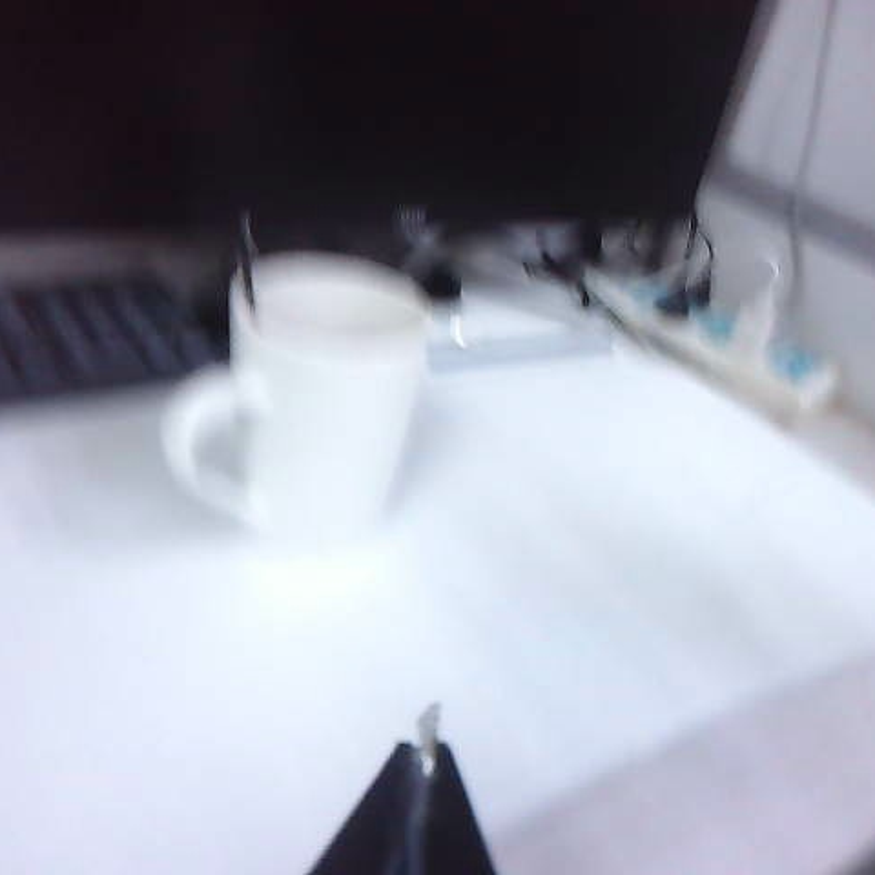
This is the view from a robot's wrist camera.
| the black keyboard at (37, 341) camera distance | 43.8 cm. |
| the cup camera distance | 33.7 cm. |
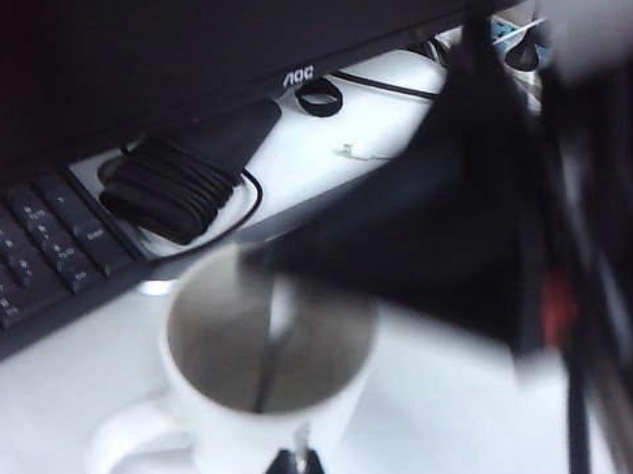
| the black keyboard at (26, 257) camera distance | 34.6 cm. |
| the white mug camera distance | 22.0 cm. |
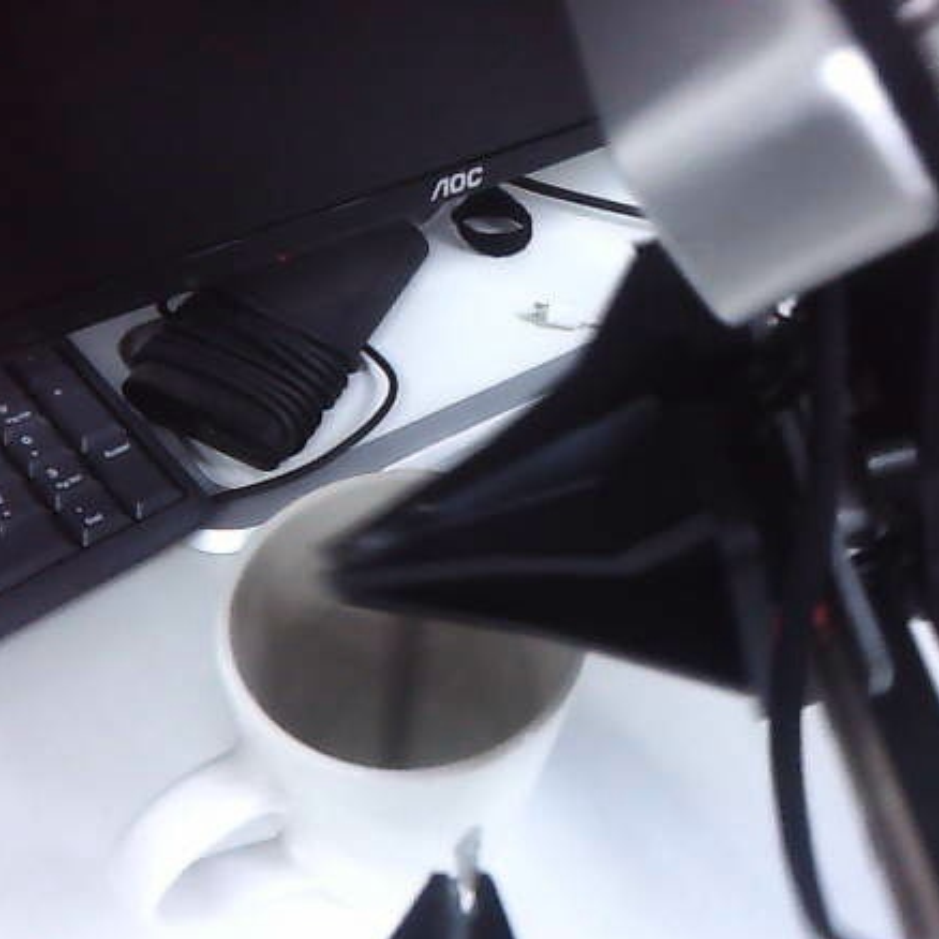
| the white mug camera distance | 28.1 cm. |
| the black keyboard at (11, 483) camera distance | 34.1 cm. |
